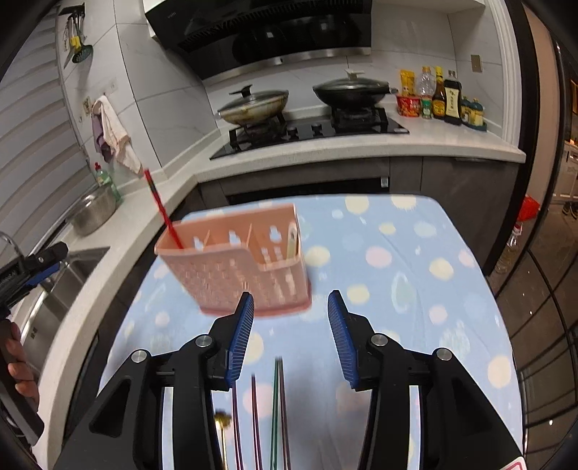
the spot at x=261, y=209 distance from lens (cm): 27.3
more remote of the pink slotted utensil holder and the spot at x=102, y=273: spot at x=102, y=273
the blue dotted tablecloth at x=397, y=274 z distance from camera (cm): 32.5
